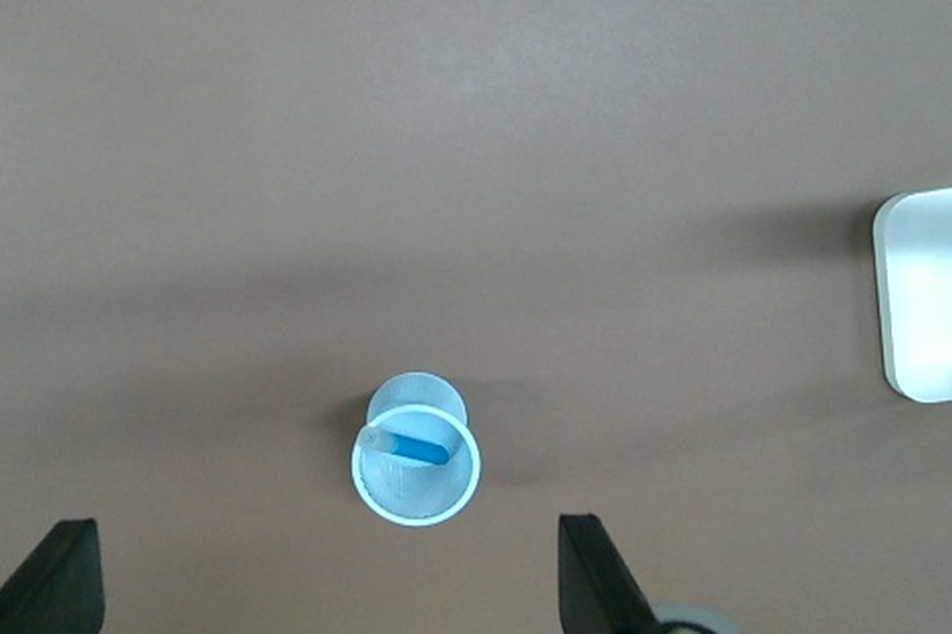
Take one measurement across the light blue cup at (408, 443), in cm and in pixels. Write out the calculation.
Actual size ≈ 11.9 cm
Endpoints: (388, 378), (434, 524)
Size in pixels = √((434 - 388)² + (524 - 378)²) = 153 px
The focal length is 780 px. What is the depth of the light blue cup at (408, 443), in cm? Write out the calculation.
Distance from the camera = focal length · actual size / size in pixels = 780 · 11.9 / 153 = 60.7 cm
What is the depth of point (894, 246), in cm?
59.8
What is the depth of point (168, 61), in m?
0.612
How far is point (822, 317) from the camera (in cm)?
62.2
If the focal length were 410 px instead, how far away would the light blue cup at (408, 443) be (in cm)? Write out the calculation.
Distance from the camera = focal length · actual size / size in pixels = 410 · 11.9 / 153 = 31.9 cm
